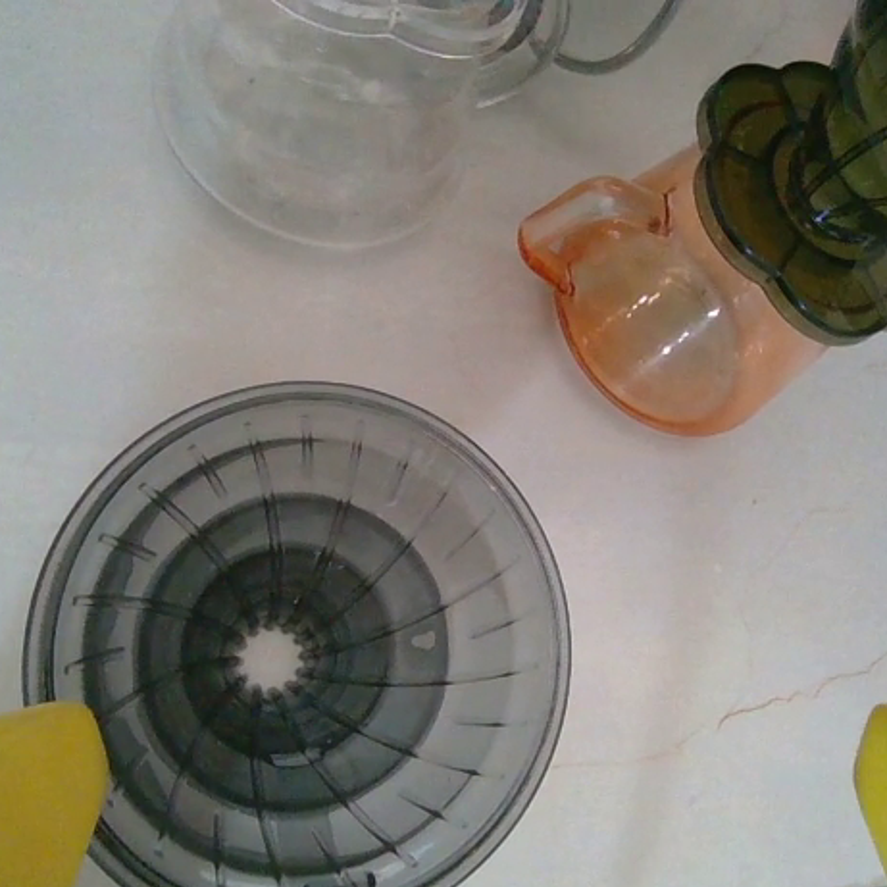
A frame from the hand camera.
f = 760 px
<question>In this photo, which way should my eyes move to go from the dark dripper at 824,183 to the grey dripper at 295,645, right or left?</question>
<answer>left</answer>
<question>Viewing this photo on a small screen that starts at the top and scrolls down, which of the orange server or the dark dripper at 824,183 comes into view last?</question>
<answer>the orange server</answer>
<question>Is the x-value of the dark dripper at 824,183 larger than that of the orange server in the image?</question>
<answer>yes</answer>
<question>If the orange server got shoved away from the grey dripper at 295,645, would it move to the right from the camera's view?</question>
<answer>yes</answer>
